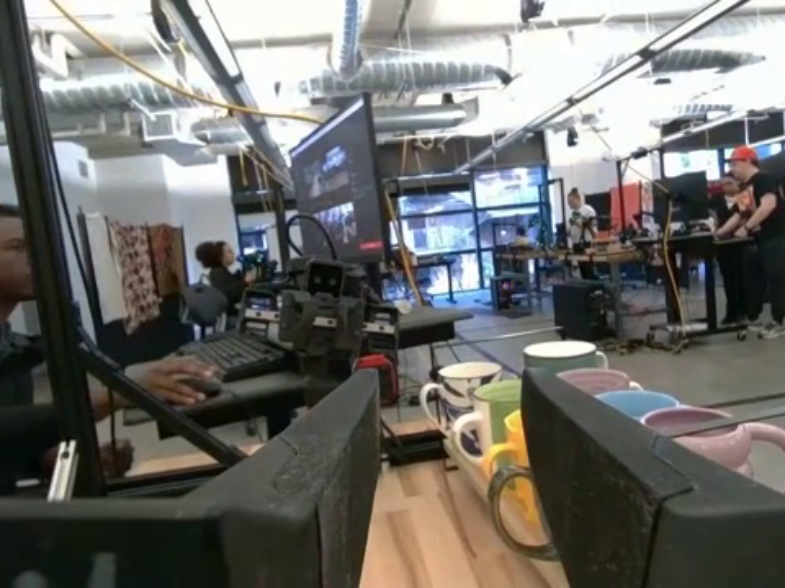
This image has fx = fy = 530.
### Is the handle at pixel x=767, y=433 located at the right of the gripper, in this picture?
yes

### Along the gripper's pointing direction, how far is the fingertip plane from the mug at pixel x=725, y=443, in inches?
9.8 inches

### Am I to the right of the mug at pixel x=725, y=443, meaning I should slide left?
no

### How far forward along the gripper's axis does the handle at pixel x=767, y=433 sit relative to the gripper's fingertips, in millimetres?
255 millimetres

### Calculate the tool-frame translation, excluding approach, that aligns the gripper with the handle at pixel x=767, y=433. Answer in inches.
right 10.8 inches, down 7.5 inches

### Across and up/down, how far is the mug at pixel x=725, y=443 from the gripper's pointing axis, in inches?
right 9.4 inches, down 7.8 inches

